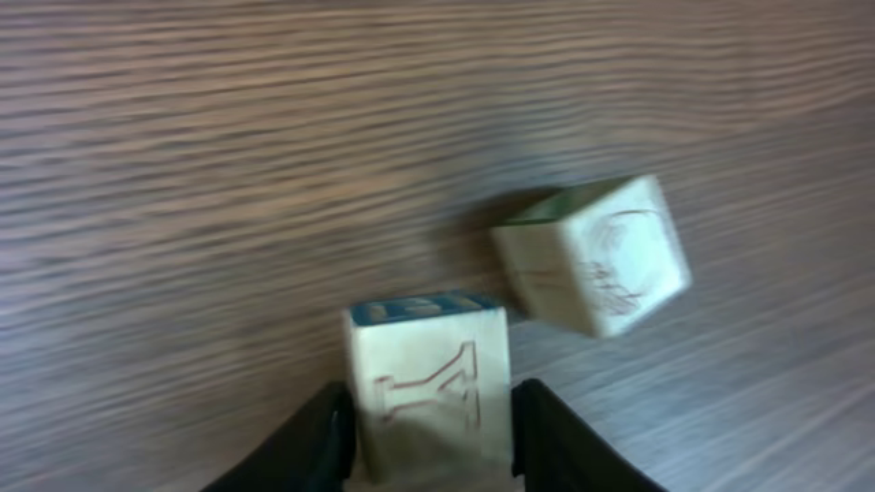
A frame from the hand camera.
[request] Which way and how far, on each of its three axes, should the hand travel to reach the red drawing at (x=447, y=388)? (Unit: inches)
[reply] right 0.1 inches; up 0.4 inches; back 0.2 inches
